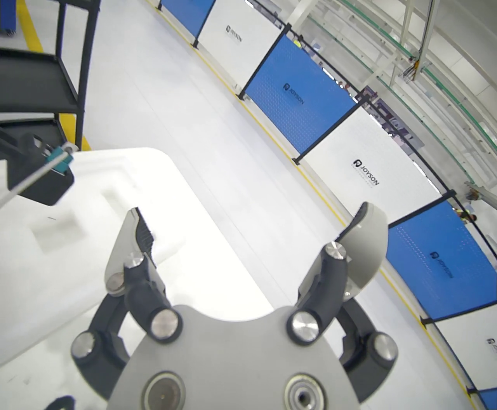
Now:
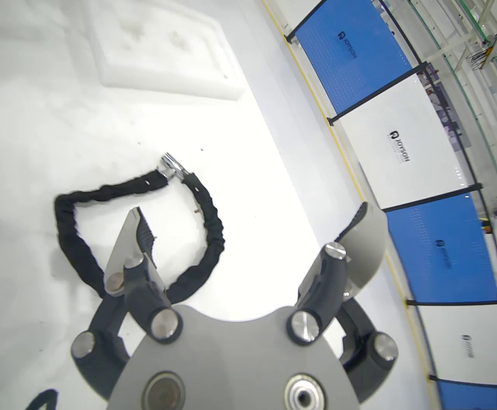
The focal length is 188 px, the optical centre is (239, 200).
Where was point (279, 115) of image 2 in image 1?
[247, 170]
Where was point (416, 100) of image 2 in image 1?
[368, 129]
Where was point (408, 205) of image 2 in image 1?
[392, 225]
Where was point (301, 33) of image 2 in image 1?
[250, 90]
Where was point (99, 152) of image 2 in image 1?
out of view
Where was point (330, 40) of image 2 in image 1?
[277, 92]
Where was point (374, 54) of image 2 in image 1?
[320, 97]
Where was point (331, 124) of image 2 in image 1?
[297, 163]
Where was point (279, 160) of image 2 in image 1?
[253, 292]
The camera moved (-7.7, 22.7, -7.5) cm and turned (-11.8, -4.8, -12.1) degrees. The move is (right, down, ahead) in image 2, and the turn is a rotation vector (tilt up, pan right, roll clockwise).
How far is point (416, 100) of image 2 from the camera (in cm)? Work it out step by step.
Same point in image 1: (368, 129)
Lens distortion: too large to triangulate
Depth ≈ 195.6 cm
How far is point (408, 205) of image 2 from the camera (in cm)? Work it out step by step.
Same point in image 1: (392, 225)
Lens distortion: too large to triangulate
Depth ≈ 229.2 cm
